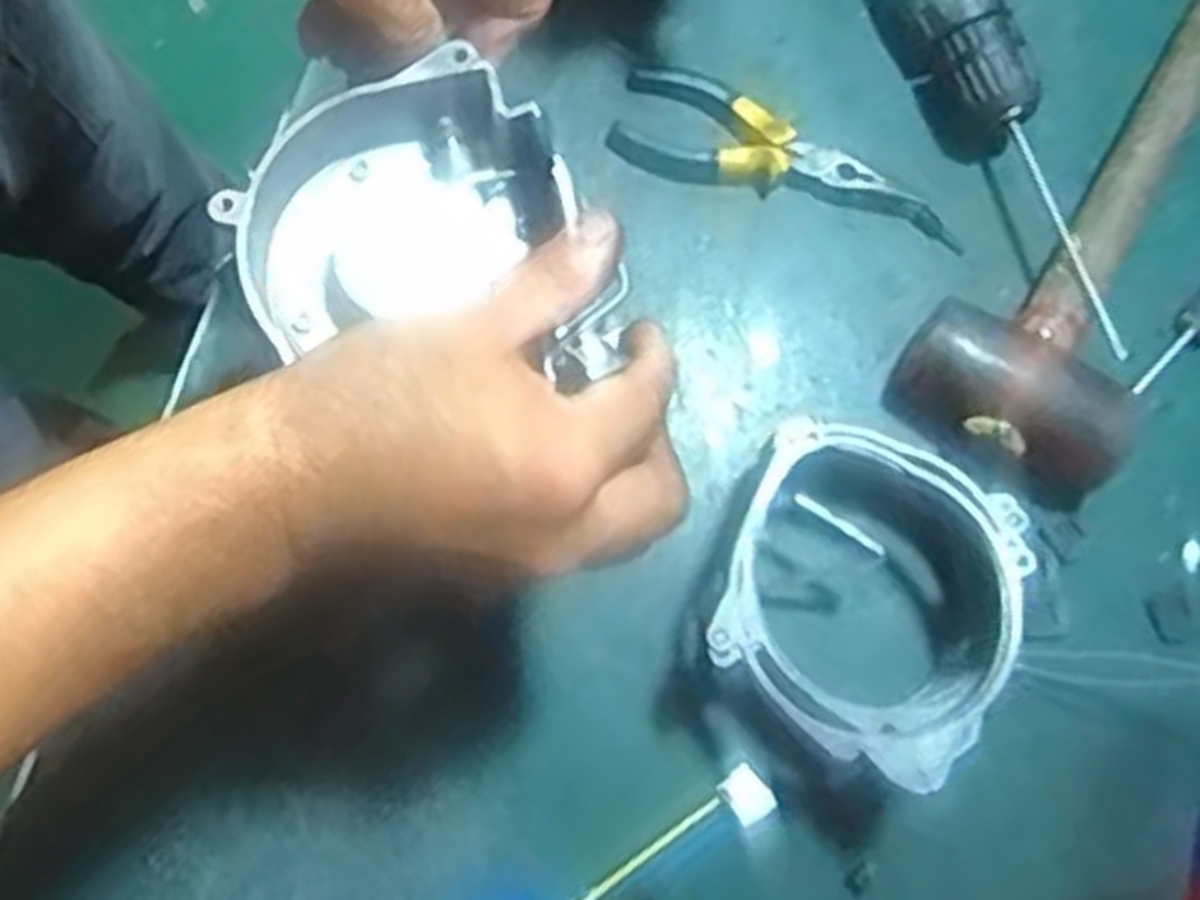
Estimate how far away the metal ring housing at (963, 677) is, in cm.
51.0
